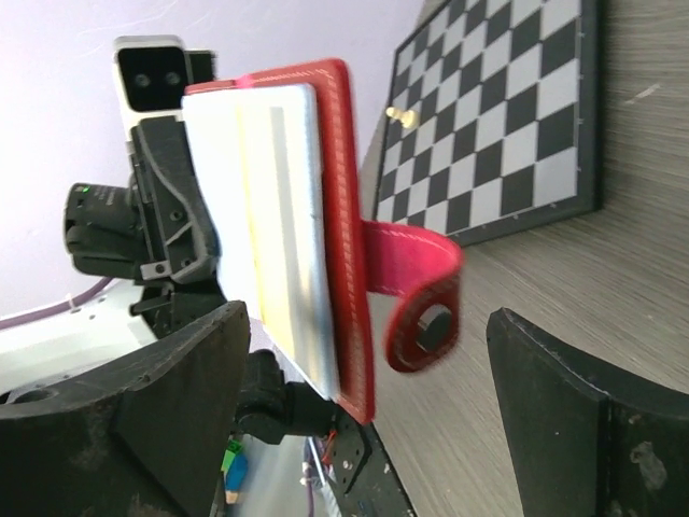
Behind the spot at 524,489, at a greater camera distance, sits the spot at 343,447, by forty-two centimetres.
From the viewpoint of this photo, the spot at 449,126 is forty-six centimetres away.
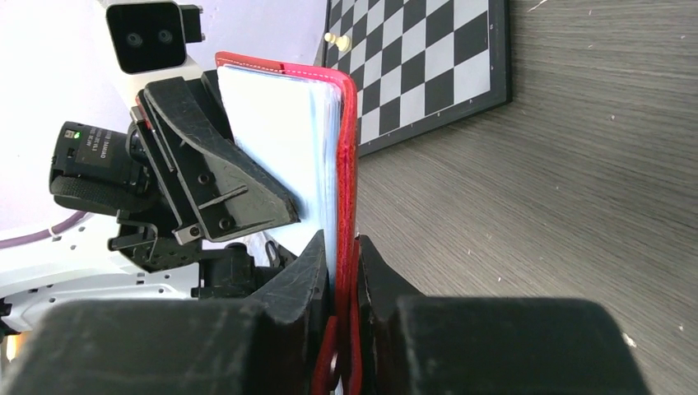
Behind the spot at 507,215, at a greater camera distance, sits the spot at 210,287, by eighteen centimetres.
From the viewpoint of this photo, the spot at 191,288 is forty-four centimetres away.
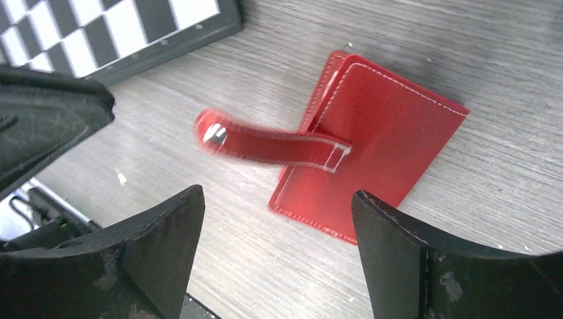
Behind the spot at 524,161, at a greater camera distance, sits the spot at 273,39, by four centimetres.
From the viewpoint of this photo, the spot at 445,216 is eighteen centimetres away.
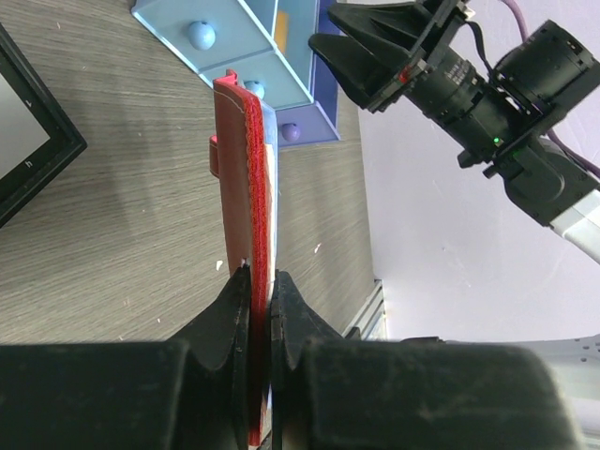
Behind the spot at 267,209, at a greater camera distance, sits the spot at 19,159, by eight centimetres.
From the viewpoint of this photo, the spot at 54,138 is nineteen centimetres away.
